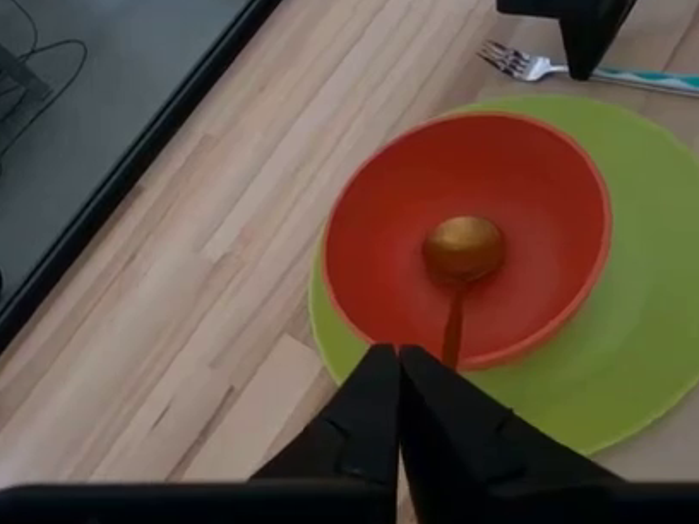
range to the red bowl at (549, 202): 31.9cm
